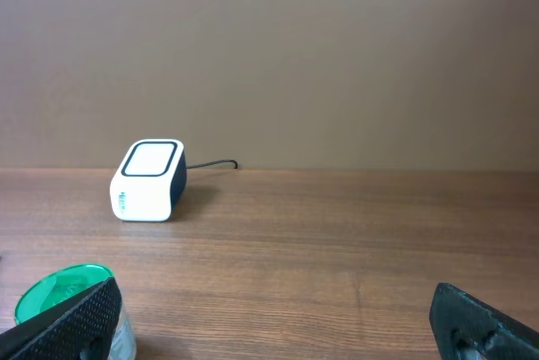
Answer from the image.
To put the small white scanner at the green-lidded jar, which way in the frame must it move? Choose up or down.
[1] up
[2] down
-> [2]
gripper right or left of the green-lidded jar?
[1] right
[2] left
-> [1]
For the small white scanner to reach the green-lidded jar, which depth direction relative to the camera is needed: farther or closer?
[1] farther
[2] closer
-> [2]
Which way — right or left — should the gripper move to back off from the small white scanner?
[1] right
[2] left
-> [1]
